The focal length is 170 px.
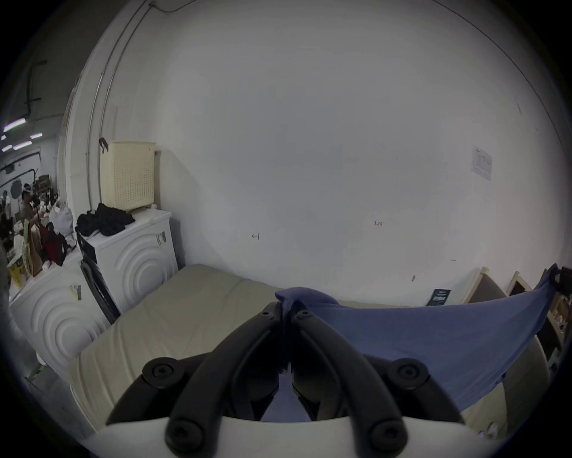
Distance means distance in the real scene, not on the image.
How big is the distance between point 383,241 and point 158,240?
133.2cm

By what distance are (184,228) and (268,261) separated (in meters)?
0.69

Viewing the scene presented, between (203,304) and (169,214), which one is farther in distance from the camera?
(169,214)

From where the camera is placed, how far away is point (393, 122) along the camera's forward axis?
0.60m

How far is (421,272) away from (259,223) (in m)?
1.02

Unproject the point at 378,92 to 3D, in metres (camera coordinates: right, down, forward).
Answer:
(0.455, -0.671, 0.569)

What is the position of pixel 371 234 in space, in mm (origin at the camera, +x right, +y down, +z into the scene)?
(438, 26, 806)

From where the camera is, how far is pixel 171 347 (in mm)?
468

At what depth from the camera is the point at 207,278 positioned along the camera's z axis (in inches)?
37.03

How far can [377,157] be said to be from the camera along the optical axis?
0.69 metres

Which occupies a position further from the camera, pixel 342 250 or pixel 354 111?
pixel 342 250

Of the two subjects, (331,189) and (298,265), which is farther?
(298,265)

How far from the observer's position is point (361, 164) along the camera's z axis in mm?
718

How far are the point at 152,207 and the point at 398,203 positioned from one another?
5.186 feet

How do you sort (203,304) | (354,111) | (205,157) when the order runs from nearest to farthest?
(354,111) → (203,304) → (205,157)

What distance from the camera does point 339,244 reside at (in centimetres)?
86.7

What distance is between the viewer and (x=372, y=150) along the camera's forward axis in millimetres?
681

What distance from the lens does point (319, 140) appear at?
0.73 m

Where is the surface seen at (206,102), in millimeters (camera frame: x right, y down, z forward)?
(-500, -797, 786)

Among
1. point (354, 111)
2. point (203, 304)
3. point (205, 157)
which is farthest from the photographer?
point (205, 157)

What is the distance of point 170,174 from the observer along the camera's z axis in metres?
1.01

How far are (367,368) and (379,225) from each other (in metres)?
0.86

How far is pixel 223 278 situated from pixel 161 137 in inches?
45.42
